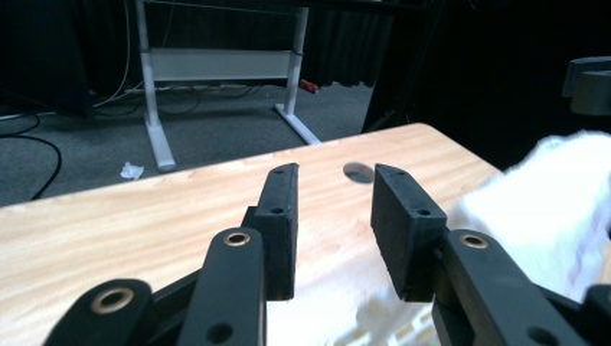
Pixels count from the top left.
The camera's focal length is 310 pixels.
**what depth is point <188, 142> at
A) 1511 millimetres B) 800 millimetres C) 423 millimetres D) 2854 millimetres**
A

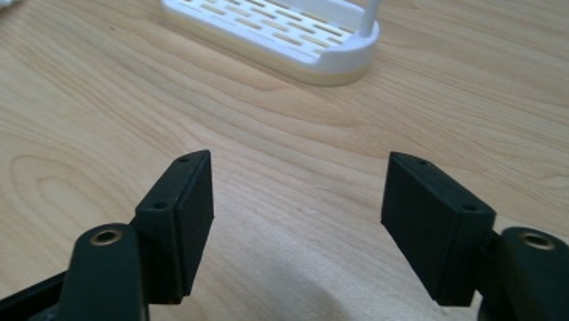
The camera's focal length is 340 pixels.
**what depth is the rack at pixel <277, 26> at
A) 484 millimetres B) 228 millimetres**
B

